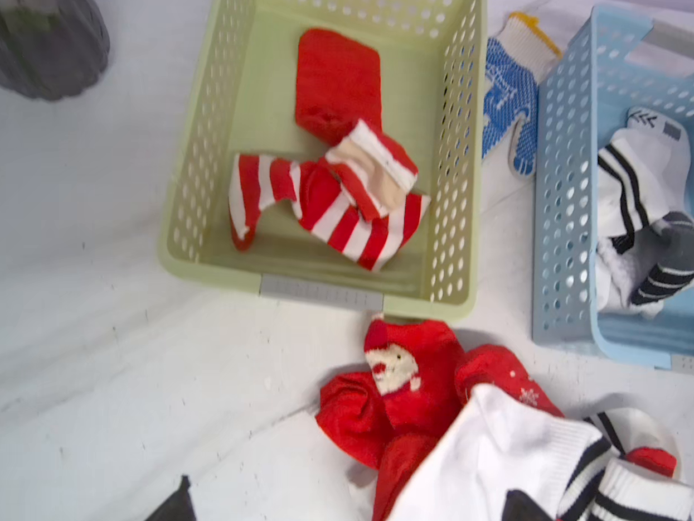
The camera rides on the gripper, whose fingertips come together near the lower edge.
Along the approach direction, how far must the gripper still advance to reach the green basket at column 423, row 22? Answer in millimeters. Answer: It's 375 millimeters.
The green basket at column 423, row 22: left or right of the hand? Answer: I'd say right.
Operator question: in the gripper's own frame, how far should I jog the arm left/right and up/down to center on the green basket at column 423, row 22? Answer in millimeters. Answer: It's 68 millimeters right and 148 millimeters up in the gripper's frame.
